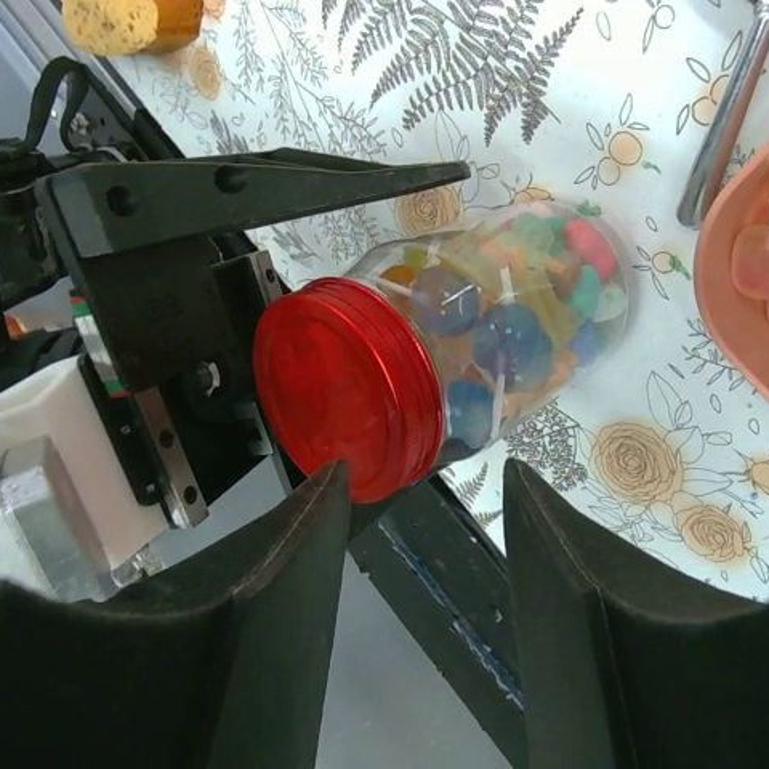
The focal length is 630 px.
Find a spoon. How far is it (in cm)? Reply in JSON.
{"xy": [739, 100], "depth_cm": 17.6}
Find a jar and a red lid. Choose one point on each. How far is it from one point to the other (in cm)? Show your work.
Jar: pixel (401, 364), depth ≈ 16.3 cm
Red lid: pixel (346, 377), depth ≈ 17.0 cm
Gap across the image ≈ 1.5 cm
Depth gap = 17.0 - 16.3 = 0.7 cm
Distance = √(gap across the image² + depth gap²) = √(1.5² + 0.7²) = 1.7 cm
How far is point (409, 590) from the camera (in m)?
0.42
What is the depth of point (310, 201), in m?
0.20
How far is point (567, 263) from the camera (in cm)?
21.9
